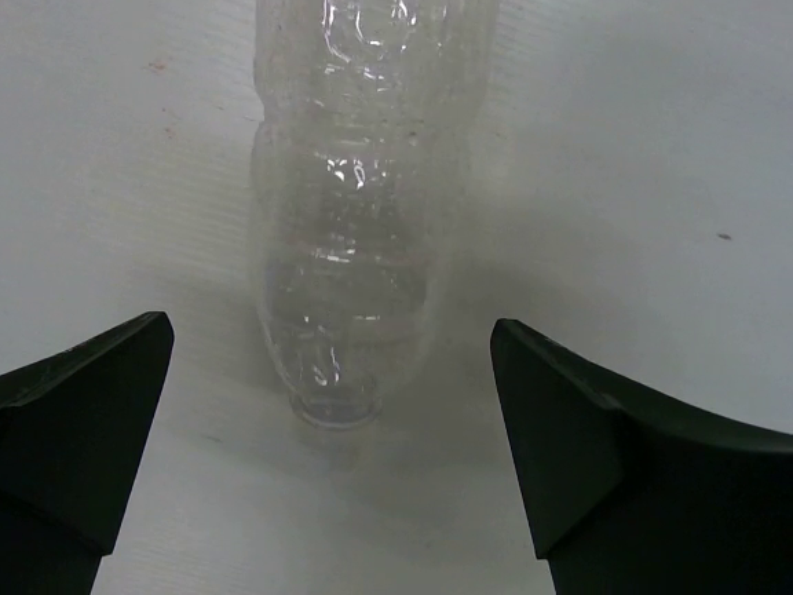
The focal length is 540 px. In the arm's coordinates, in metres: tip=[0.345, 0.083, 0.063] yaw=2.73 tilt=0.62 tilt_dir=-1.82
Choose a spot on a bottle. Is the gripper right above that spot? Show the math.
Bottle: pixel (375, 22)
Where the gripper would land: (351, 282)
Offset right in the picture ≈ 0.006 m
Offset up in the picture ≈ 0.088 m
Picture right, in the arm's axes = (cos(yaw), sin(yaw)) = (cos(2.73), sin(2.73)) = (-0.916, 0.400)
Picture up, in the arm's axes = (-sin(yaw), cos(yaw)) = (-0.400, -0.916)
Move = offset right · picture right + offset up · picture up = 0.006 · (-0.916, 0.400) + 0.088 · (-0.400, -0.916) = (-0.041, -0.078) m
Target = tip + move = (0.345, 0.083) + (-0.041, -0.078) = (0.304, 0.005) m
Distance to move = √((-0.041)² + (-0.078)²) = 0.088 m
Lined up (within 0.02 m)? 0.088 ≥ 0.02, so no
